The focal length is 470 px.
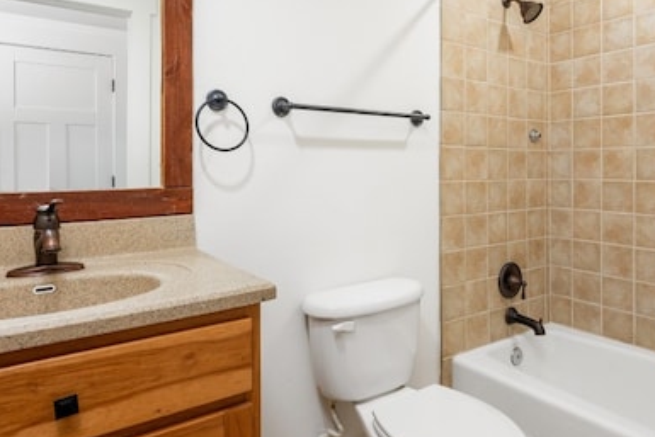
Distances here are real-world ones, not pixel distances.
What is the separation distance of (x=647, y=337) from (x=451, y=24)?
1.62 metres

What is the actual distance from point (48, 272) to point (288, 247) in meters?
0.69

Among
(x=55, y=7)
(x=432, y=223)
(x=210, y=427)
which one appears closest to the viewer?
(x=210, y=427)

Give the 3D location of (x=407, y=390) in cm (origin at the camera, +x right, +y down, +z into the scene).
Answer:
(28, 57, 165)

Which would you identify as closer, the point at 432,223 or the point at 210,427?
the point at 210,427

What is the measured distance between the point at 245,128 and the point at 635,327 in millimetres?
1883

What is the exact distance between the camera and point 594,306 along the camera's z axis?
2.19m

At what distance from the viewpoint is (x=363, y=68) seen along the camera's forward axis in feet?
5.74

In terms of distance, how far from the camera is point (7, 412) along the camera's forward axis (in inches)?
33.6

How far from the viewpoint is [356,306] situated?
5.17ft

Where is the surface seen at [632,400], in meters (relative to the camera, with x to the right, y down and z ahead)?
(1.32, 0.78, 2.00)

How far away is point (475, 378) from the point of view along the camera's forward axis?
1982mm

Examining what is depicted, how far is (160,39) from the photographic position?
4.59 ft

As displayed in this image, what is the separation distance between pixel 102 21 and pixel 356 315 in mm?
1165

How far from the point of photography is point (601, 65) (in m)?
2.02

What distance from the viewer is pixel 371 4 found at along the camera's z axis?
5.68 feet

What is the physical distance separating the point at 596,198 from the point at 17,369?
2.21 m

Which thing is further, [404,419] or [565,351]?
[565,351]

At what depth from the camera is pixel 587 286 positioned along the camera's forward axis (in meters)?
2.21

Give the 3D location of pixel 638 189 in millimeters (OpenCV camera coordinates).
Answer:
(1383, -128, 1951)

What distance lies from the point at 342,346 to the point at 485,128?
1.17 meters

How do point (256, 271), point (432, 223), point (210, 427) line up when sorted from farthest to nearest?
point (432, 223) → point (256, 271) → point (210, 427)

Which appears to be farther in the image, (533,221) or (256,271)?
(533,221)
